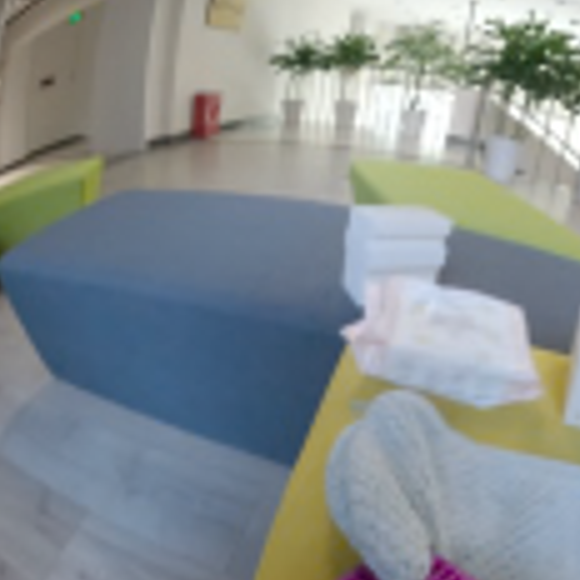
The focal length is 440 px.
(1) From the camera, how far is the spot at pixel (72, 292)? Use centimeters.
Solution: About 69.9 centimeters.
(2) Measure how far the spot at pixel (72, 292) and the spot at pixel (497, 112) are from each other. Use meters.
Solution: About 4.332 meters.
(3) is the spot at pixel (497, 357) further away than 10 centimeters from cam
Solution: Yep.
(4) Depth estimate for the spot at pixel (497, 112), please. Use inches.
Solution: About 150.8 inches.
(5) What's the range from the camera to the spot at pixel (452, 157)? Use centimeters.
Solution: About 437.8 centimeters.
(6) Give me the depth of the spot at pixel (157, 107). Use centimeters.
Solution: About 447.1 centimeters.
